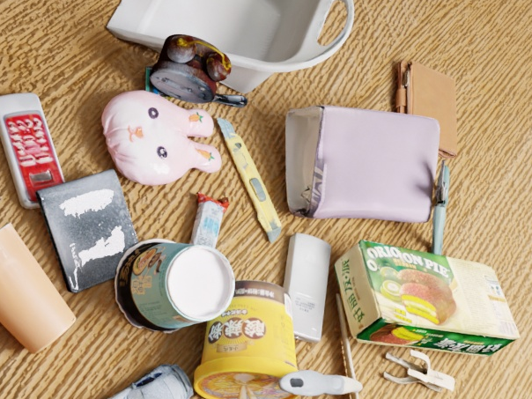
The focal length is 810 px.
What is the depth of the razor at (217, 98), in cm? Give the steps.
Opposite edges: (144, 74), (246, 106)
True span across the line of sight ≈ 13.5 cm
Span in the image = √((246 − 144)² + (106 − 74)²) = 107 px
Depth = focal length × true span / span in the image = 810 × 13.5 / 107 = 102.2 cm
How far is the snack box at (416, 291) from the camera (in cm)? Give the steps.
Opposite edges: (338, 286), (512, 315)
True span across the line of sight ≈ 22.7 cm
Span in the image = √((512 − 338)² + (315 − 286)²) = 176 px
Depth = focal length × true span / span in the image = 810 × 22.7 / 176 = 104.5 cm
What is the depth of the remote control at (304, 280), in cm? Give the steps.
Opposite edges: (311, 235), (299, 339)
True span across the line of sight ≈ 13.1 cm
Span in the image = √((311 − 299)² + (339 − 235)²) = 105 px
Depth = focal length × true span / span in the image = 810 × 13.1 / 105 = 101.1 cm
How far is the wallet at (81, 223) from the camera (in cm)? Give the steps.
Opposite edges: (75, 179), (108, 280)
True span across the line of sight ≈ 11.9 cm
Span in the image = √((108 − 75)² + (280 − 179)²) = 106 px
Depth = focal length × true span / span in the image = 810 × 11.9 / 106 = 90.9 cm
